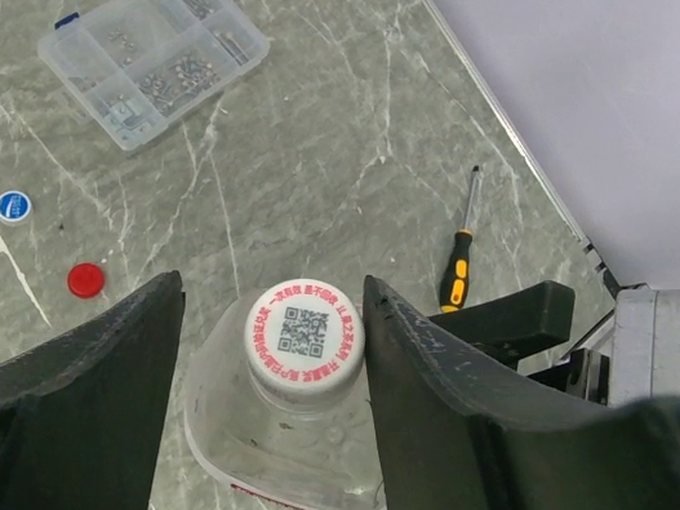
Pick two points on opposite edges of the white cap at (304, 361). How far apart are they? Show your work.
Actual span ≈ 3.2 cm
Endpoints: (304, 279), (304, 411)
Apparent span = 411 - 279 = 132 px
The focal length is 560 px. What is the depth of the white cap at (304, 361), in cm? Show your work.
Depth = focal length * actual span / apparent span = 560 * 3.2 / 132 = 13.6 cm
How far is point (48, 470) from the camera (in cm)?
6.8
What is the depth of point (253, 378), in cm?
13.9
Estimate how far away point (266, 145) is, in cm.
62.1
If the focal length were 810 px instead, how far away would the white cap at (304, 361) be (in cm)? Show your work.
Depth = focal length * actual span / apparent span = 810 * 3.2 / 132 = 19.6 cm
